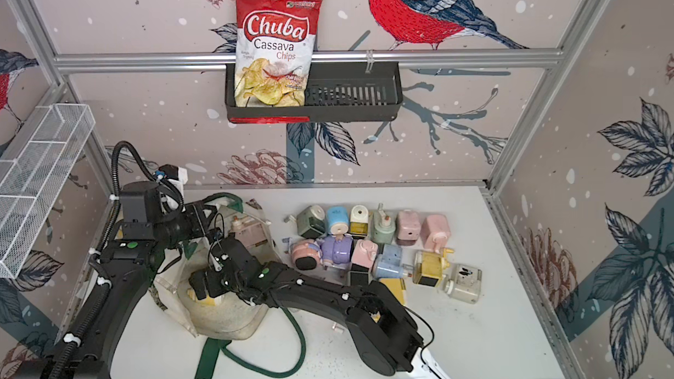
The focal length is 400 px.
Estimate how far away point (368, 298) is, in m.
0.645
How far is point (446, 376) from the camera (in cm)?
65.2
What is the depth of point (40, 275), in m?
0.928
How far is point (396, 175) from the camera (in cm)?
126.6
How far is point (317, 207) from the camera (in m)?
1.097
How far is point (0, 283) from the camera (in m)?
0.797
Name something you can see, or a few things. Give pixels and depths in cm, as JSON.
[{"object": "pink face sharpener", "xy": [305, 253], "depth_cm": 100.1}, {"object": "pink square sharpener", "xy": [437, 229], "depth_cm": 103.5}, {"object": "purple sharpener", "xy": [340, 250], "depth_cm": 101.0}, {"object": "pale green sharpener", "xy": [383, 232], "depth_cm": 104.7}, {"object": "yellow black square sharpener", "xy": [427, 267], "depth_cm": 99.2}, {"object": "red cassava chips bag", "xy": [274, 58], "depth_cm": 86.3}]
